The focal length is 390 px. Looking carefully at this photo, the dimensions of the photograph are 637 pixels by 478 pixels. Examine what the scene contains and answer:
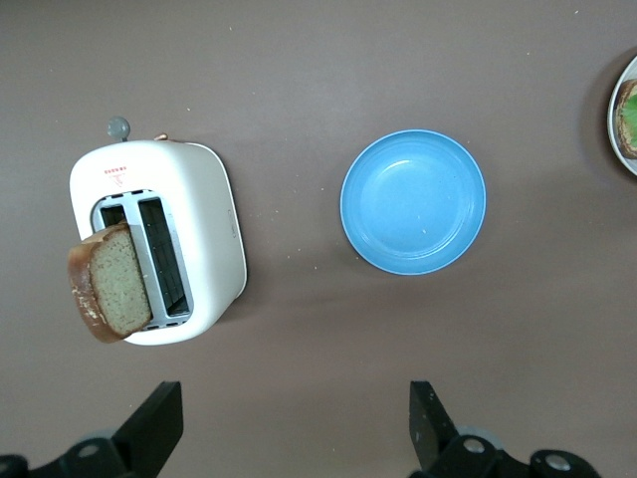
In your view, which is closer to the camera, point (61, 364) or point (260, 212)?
point (260, 212)

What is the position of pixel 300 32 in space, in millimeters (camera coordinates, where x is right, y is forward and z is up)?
(-29, 508, 279)

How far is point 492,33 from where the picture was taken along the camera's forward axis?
19.82 inches

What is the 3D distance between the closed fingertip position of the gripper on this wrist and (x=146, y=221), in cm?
31.4

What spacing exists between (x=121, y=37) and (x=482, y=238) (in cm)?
57.1

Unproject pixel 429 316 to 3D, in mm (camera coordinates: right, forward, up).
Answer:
(162, 581, -110)

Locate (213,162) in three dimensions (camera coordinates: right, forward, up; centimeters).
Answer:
(-14.2, 50.6, 10.6)

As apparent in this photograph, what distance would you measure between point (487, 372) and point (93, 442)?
0.60m

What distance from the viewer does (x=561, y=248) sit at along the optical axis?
21.92 inches

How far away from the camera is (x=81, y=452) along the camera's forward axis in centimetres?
10.1

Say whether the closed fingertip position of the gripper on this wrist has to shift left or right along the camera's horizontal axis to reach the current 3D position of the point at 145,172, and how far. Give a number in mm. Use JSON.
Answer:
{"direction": "left", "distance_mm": 168}

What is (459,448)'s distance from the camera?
103 millimetres

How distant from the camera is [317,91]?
0.52 meters

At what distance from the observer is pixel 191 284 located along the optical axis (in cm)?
40.8

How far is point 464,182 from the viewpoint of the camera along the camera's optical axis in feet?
1.74

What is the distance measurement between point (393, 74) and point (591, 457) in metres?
0.68

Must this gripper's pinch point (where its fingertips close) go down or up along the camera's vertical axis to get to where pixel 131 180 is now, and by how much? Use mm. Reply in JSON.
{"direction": "up", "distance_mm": 126}

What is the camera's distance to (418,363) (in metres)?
0.60

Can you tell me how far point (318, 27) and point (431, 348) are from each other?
0.49 meters

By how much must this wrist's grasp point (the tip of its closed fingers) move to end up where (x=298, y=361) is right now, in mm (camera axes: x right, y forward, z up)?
(-27, 436, -123)

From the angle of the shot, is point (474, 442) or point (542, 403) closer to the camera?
point (474, 442)

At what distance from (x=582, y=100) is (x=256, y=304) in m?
0.54

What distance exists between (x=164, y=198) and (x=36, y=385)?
46.6cm

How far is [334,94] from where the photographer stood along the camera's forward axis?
0.52 metres

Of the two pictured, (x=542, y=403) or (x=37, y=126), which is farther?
(x=542, y=403)

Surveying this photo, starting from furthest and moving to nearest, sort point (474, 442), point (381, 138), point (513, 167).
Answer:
1. point (513, 167)
2. point (381, 138)
3. point (474, 442)

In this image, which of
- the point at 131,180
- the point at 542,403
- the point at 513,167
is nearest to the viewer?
the point at 131,180
